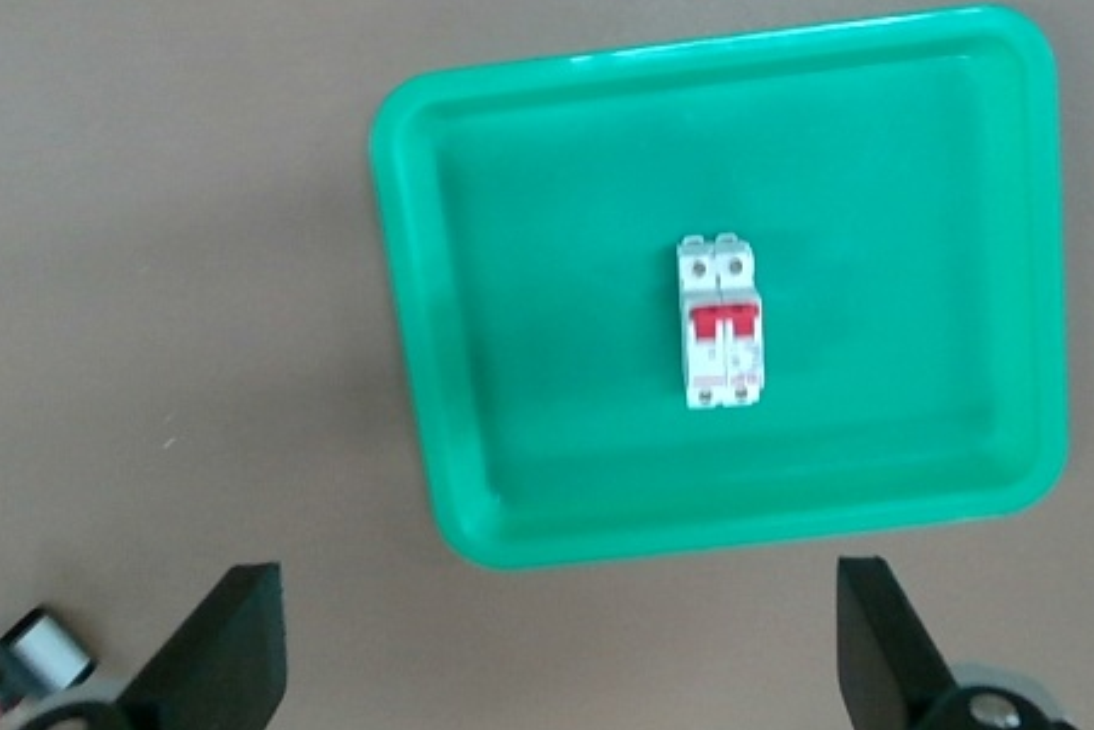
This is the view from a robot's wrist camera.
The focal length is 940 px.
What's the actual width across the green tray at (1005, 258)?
33.5 centimeters

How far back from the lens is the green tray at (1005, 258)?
48.3 centimeters

